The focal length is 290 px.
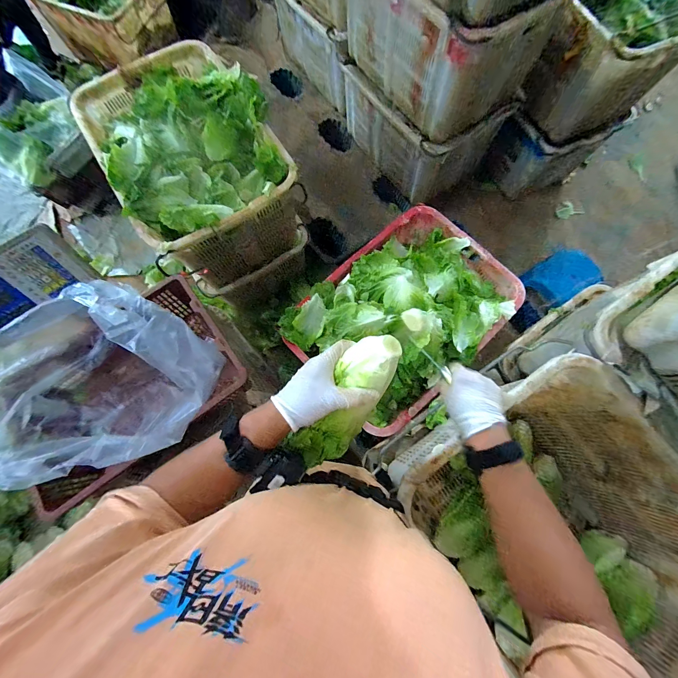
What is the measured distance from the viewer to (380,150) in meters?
1.302

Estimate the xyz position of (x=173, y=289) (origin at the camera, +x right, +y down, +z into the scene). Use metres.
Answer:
(-0.424, -0.128, 0.744)

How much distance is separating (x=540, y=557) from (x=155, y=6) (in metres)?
2.706

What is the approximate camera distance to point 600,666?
22.2 cm

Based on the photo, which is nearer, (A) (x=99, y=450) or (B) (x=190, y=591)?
(B) (x=190, y=591)

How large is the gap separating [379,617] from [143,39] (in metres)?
2.583

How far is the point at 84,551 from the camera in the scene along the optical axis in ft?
0.744

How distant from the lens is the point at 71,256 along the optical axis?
0.613m

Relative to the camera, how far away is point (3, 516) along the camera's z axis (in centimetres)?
96.5

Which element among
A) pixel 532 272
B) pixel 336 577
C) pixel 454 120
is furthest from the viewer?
pixel 532 272

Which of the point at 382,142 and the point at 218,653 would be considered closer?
the point at 218,653

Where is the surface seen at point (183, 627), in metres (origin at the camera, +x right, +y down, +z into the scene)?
(-0.092, 0.171, 0.172)

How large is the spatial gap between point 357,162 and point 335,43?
45.9 cm

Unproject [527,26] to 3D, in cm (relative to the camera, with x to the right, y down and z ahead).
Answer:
(48.7, -81.0, 75.3)

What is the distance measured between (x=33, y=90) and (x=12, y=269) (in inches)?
55.10

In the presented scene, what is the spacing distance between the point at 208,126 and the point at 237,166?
11.1cm

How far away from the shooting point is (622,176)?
5.079 ft

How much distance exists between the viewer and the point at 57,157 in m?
1.246

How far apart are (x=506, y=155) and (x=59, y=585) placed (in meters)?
1.850

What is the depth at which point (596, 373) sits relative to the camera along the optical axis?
538 millimetres

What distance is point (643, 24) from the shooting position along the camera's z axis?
2.942 ft

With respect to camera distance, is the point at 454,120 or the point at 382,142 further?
the point at 382,142

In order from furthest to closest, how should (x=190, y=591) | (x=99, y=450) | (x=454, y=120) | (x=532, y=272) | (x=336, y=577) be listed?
1. (x=532, y=272)
2. (x=454, y=120)
3. (x=99, y=450)
4. (x=336, y=577)
5. (x=190, y=591)
